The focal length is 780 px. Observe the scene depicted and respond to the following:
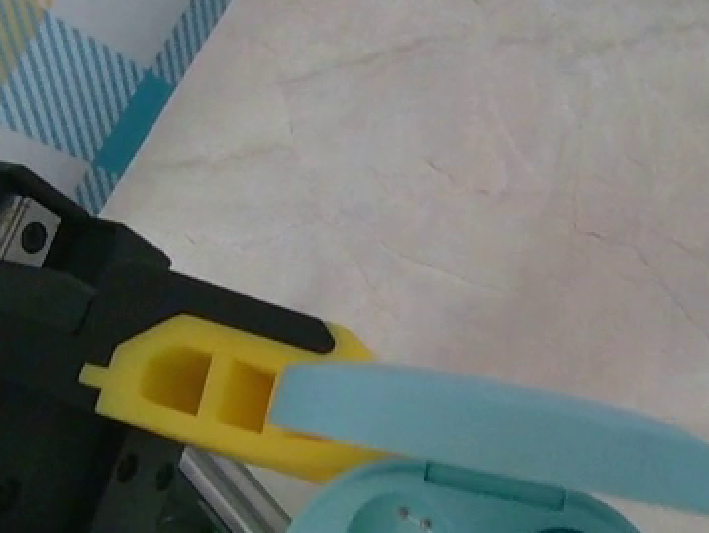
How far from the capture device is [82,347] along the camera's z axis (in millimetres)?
130

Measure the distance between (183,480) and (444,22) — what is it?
1.060 feet

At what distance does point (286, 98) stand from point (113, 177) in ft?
0.694

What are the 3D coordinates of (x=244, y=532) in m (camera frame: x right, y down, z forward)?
(-0.065, 0.157, 0.461)

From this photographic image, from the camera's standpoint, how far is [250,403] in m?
0.129

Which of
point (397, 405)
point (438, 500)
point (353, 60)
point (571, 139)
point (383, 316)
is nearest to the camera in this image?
point (397, 405)

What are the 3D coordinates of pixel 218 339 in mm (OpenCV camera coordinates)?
(-22, 12, 129)

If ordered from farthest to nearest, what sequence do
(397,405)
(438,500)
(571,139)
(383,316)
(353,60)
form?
1. (353,60)
2. (383,316)
3. (571,139)
4. (438,500)
5. (397,405)

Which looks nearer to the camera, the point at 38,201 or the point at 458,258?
the point at 38,201

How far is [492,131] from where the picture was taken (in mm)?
437

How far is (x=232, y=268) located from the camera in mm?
524

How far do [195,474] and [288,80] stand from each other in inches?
10.39

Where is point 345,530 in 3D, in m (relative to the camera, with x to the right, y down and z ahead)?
(-0.001, 0.038, 0.112)

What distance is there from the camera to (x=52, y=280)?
0.437 ft

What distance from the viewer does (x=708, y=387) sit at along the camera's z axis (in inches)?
13.17

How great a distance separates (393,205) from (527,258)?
9.5cm

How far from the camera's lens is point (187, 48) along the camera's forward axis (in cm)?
66.0

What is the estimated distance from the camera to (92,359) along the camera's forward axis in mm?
129

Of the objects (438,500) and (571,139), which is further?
(571,139)

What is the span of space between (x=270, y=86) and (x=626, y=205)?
0.885 feet

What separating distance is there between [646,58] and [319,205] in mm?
210

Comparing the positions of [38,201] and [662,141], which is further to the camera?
[662,141]

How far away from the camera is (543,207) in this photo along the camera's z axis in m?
0.406
